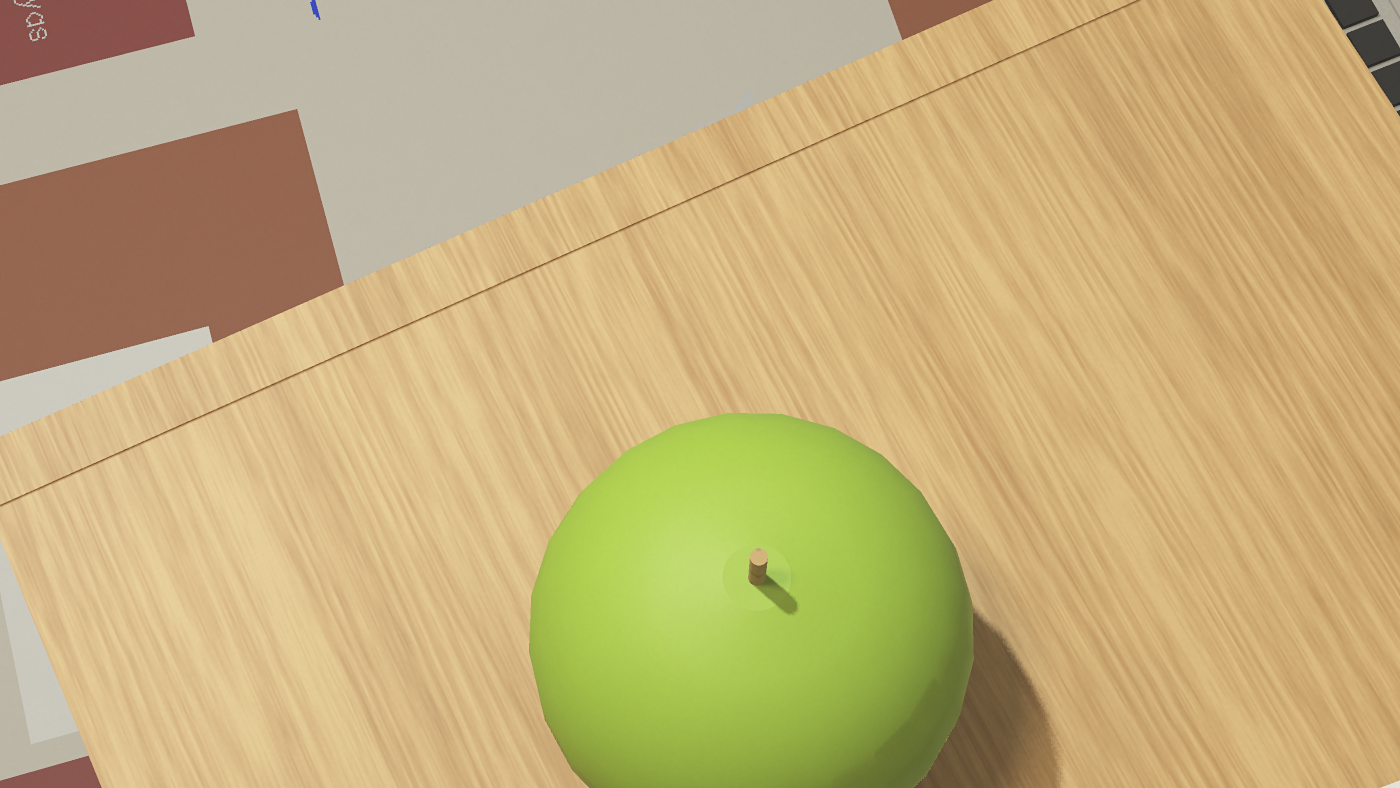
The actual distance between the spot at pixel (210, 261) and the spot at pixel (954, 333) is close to 566 mm.
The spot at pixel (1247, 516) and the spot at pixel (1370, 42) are 592 mm apart.
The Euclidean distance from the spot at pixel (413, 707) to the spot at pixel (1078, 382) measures 127 mm.
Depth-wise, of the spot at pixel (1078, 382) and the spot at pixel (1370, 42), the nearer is the spot at pixel (1078, 382).
